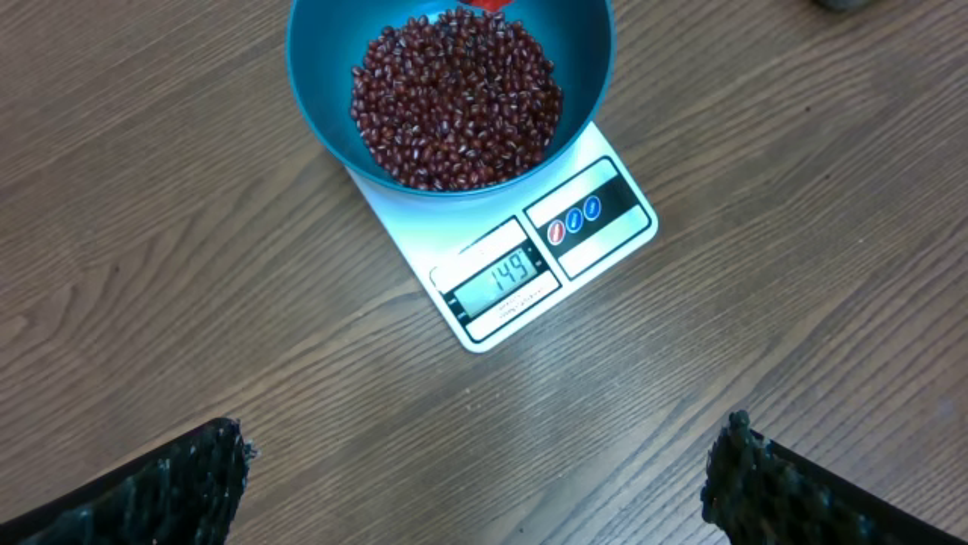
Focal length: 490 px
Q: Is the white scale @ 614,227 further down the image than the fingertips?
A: no
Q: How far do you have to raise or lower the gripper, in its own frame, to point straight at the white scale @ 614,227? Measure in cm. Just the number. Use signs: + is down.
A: 4.2
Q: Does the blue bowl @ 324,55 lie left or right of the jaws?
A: left
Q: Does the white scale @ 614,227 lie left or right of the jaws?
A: right
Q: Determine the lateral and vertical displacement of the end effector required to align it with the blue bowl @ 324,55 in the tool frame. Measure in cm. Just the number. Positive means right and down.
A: (-9.1, -6.2)
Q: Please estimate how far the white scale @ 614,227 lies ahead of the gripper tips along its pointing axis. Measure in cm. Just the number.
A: 23.0
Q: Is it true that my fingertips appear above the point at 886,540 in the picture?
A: yes
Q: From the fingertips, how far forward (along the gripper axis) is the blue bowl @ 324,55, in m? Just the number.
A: 0.231
